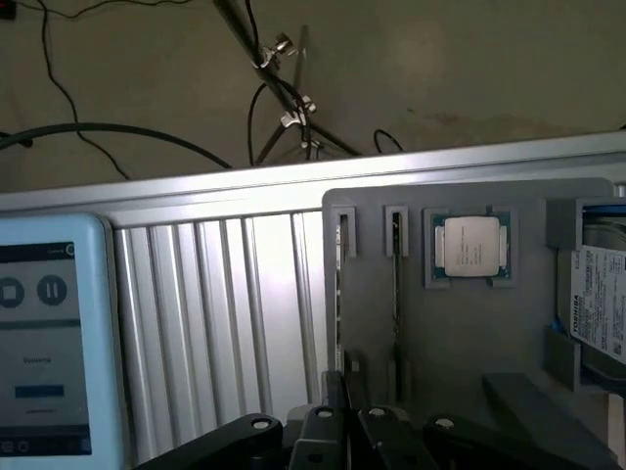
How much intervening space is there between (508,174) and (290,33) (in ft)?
3.456

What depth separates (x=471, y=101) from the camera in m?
1.122

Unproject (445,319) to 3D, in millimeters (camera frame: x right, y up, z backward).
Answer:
(100, -60, -287)

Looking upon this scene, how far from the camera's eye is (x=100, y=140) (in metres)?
1.210

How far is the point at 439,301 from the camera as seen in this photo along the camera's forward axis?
0.286 metres

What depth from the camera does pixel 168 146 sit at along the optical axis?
1.191m

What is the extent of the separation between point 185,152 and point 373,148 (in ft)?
1.885

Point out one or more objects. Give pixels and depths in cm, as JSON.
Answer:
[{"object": "hard drive", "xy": [603, 305], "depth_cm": 22.5}, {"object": "grey holder", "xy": [469, 332], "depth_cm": 28.7}, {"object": "ribbed metal table", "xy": [215, 323], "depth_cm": 31.1}, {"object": "tablet screen", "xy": [43, 344], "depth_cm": 29.2}, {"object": "processor chip", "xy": [469, 245], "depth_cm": 26.9}, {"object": "ram", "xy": [395, 293], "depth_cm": 28.5}]

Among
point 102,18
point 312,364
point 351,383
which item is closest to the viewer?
point 351,383

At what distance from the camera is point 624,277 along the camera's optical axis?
0.680 ft

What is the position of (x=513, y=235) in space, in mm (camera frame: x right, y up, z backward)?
(141, 3, -268)

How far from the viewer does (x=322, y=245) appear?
0.980 ft

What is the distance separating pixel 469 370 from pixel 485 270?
0.261 feet

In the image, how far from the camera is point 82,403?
0.957 feet

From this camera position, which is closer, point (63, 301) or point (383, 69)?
point (63, 301)

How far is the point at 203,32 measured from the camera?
3.828 feet

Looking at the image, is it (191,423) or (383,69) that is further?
(383,69)

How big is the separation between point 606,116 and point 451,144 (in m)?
0.438
